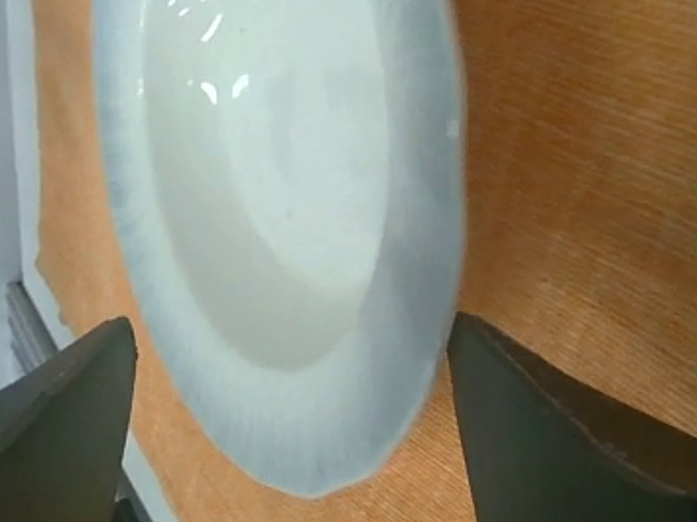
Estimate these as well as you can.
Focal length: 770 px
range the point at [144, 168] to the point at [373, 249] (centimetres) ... 11.1
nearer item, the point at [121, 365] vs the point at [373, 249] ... point at [121, 365]
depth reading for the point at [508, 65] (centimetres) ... 16.7
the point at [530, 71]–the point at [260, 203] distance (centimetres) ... 10.2
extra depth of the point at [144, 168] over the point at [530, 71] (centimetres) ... 10.7
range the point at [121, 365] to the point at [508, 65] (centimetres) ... 10.2
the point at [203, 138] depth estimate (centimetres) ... 25.3
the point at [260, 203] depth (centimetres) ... 23.8
